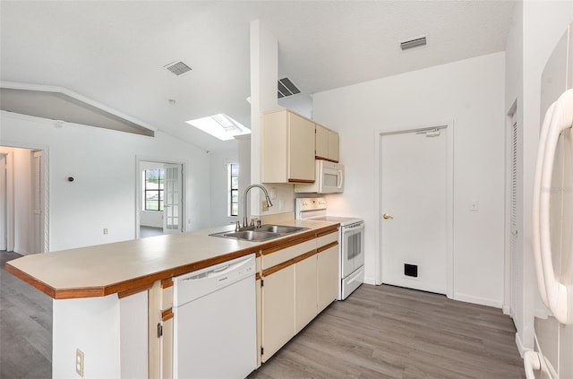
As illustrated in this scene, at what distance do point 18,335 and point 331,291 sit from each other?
2.88 meters

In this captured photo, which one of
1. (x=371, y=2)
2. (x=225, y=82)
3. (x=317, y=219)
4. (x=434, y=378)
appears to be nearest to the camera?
(x=434, y=378)

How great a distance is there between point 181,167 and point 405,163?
5575 mm

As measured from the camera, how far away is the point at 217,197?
7828 millimetres

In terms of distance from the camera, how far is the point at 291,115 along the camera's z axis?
2758 millimetres

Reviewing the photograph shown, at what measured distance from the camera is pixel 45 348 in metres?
2.21

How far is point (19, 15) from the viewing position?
2.71 metres

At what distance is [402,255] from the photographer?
3.57 m

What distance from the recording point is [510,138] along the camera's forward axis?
279 centimetres

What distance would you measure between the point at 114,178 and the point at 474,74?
6.32m

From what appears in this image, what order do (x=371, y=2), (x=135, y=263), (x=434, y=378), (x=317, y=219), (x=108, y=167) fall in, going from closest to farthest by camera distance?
(x=135, y=263) → (x=434, y=378) → (x=371, y=2) → (x=317, y=219) → (x=108, y=167)

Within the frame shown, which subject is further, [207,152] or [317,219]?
[207,152]

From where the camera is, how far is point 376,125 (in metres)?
3.66

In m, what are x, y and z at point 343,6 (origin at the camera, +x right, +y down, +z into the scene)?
(0.52, -1.69, 2.52)

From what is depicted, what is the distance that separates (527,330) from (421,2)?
284 cm

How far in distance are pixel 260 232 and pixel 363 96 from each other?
2.45m

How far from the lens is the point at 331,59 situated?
3.30m

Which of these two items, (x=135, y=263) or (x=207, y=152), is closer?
(x=135, y=263)

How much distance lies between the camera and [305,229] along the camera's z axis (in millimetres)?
2541

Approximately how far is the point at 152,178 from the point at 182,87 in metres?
6.47

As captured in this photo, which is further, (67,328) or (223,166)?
(223,166)

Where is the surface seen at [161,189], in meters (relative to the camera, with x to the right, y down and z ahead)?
(-4.47, 0.00, 9.77)

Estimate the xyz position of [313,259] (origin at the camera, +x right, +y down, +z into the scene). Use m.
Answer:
(0.25, 0.65, 2.55)
